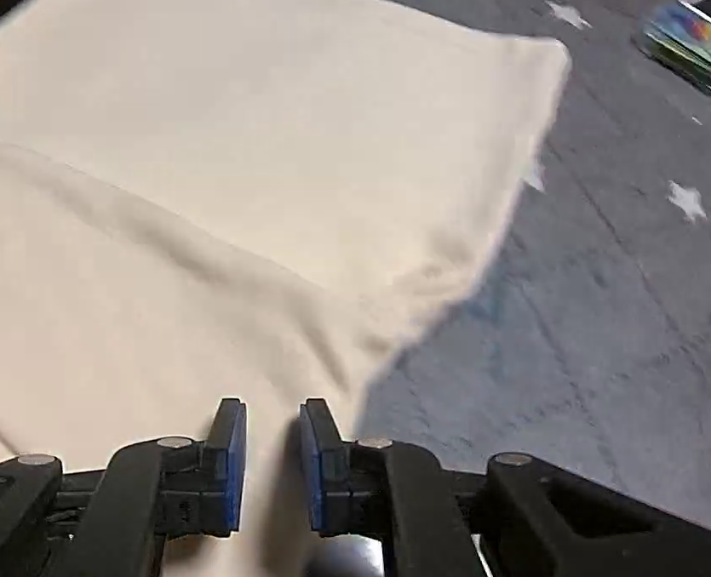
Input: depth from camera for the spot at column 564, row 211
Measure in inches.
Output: I'd say 9.9 inches.
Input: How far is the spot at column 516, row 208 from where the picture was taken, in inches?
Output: Close to 9.7 inches.
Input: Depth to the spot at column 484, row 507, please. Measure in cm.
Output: 8.7 centimetres from the camera.
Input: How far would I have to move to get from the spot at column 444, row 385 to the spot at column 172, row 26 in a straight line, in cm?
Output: Approximately 22.3 centimetres.
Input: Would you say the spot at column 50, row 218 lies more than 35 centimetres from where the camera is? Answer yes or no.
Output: No
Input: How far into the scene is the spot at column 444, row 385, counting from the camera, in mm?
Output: 198 millimetres or so.
